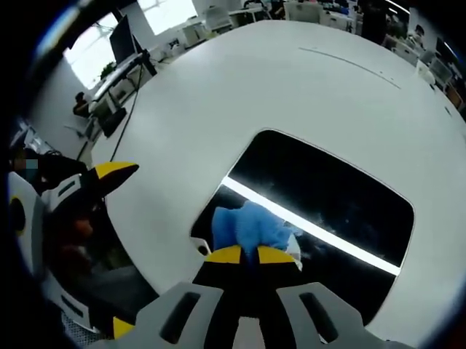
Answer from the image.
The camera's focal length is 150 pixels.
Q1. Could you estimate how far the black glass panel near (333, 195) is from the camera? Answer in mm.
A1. 134

